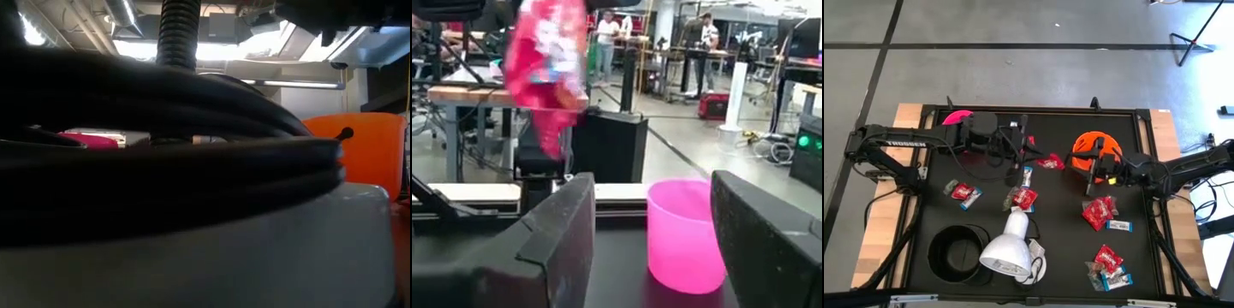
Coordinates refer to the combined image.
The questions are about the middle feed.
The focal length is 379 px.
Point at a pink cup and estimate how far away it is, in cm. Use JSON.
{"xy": [684, 236], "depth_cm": 48.5}
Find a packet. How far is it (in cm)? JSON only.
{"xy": [547, 38], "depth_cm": 10.8}
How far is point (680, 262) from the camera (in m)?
0.502
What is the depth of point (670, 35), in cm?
566.4
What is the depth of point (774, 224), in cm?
7.3
